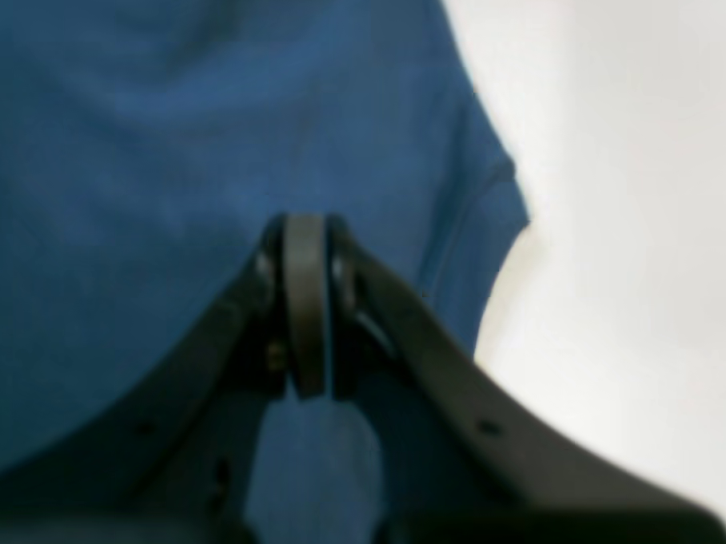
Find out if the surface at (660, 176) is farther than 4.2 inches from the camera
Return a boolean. true
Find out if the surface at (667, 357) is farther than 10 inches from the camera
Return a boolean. false
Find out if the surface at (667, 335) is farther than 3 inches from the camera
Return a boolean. true
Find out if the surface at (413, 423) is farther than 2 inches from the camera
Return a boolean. true
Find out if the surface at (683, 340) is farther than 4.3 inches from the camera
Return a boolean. true
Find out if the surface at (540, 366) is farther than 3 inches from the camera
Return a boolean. true
